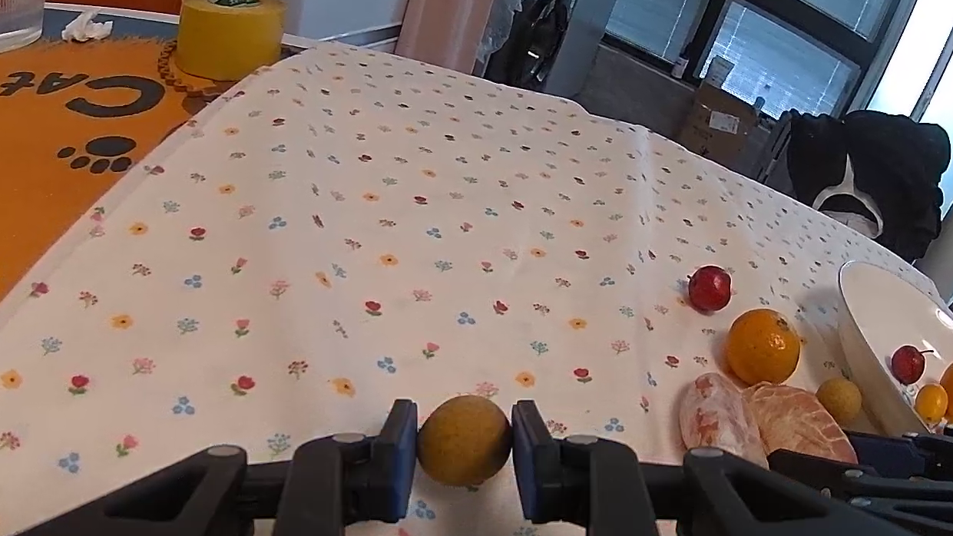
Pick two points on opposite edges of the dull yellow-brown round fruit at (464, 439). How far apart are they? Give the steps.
Real size ≈ 2.4 cm
Endpoints: (464, 395), (464, 486)
Size in pixels = 486 - 395 = 91 px
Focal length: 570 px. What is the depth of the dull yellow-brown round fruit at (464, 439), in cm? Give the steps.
Depth = focal length × real size / size in pixels = 570 × 2.4 / 91 = 15.0 cm
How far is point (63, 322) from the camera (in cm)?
16.4
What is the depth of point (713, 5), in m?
2.38
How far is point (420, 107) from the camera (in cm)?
39.3
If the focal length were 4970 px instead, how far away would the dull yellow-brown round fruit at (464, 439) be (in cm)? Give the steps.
Depth = focal length × real size / size in pixels = 4970 × 2.4 / 91 = 131.1 cm
